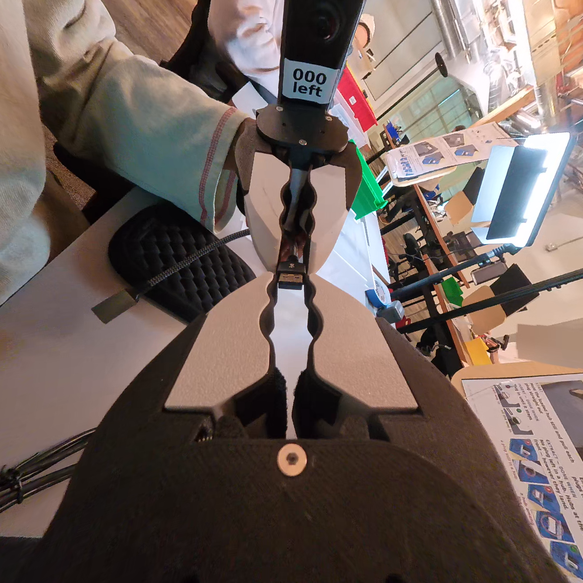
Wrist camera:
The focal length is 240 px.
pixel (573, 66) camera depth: 351 cm
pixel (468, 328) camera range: 202 cm
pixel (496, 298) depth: 138 cm
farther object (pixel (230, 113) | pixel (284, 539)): pixel (230, 113)
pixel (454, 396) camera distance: 7 cm
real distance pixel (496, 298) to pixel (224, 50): 166 cm
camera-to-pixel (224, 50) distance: 62 cm
